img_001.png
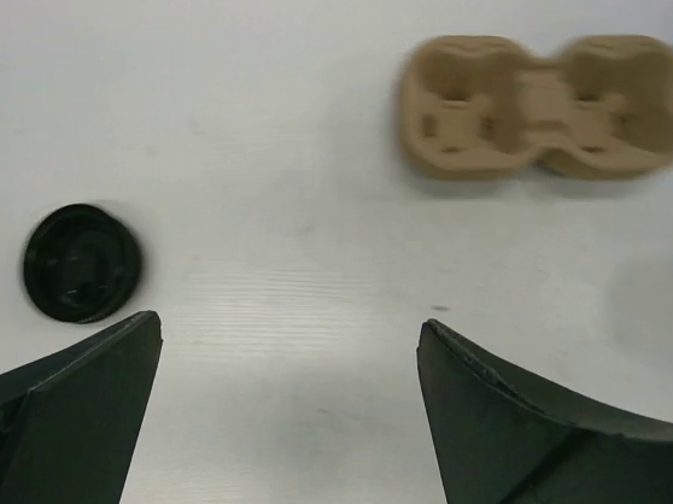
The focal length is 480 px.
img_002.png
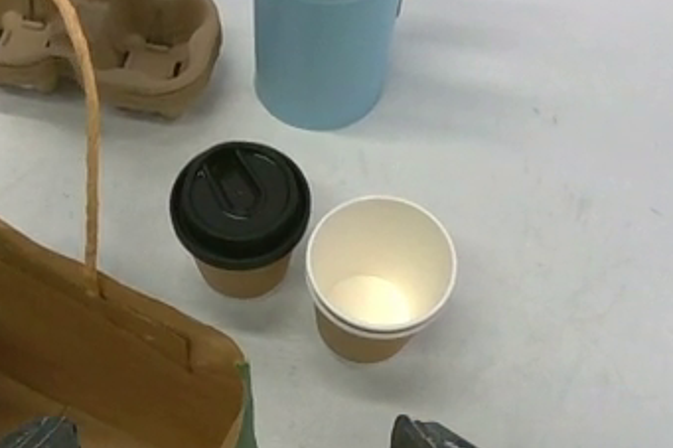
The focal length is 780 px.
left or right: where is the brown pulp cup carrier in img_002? left
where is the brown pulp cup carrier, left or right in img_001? right
